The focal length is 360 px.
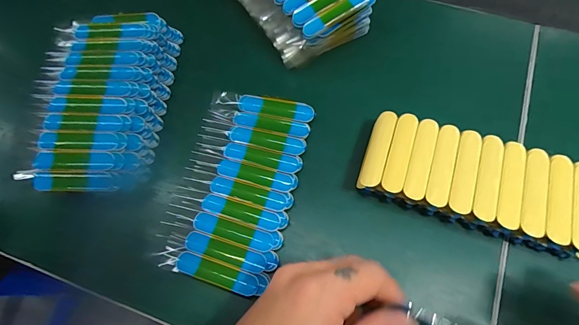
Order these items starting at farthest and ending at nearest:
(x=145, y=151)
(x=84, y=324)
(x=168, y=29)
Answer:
1. (x=84, y=324)
2. (x=168, y=29)
3. (x=145, y=151)

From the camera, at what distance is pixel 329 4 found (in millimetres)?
305

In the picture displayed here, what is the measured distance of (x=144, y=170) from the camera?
28.8 cm

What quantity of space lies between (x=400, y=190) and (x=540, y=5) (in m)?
0.246

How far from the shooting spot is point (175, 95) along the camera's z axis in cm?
32.4

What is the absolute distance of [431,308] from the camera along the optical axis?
24.5 centimetres

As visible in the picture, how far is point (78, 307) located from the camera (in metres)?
0.845

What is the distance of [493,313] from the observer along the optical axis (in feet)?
0.792

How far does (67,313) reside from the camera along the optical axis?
2.766 feet

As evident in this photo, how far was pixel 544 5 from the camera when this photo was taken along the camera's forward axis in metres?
0.333

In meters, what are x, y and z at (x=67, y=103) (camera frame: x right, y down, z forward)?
(-0.180, -0.048, 0.289)

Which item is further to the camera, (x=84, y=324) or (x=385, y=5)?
(x=84, y=324)

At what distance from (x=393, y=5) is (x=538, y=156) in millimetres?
185

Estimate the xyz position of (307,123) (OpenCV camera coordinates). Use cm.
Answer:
(1.5, -3.3, 29.8)

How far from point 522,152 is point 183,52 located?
0.978 feet

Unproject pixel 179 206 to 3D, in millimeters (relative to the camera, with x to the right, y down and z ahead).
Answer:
(-87, 35, 281)

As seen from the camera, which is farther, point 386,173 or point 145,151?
point 145,151

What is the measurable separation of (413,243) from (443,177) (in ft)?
0.178

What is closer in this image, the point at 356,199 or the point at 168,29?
the point at 356,199

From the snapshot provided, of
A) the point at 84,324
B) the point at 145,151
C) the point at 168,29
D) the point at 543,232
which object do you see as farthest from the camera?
the point at 84,324

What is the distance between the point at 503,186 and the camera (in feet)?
0.802

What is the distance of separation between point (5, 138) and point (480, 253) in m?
0.408

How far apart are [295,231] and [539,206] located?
6.57 inches
